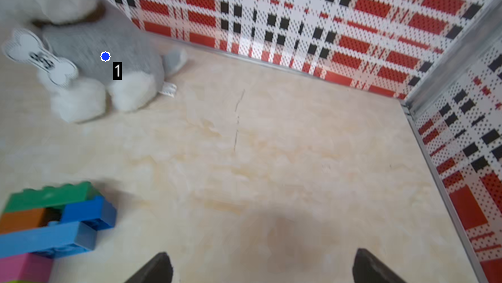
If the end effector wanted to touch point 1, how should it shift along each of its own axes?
19.8 centimetres to the left, 8.9 centimetres up and 20.6 centimetres forward to reach point 1.

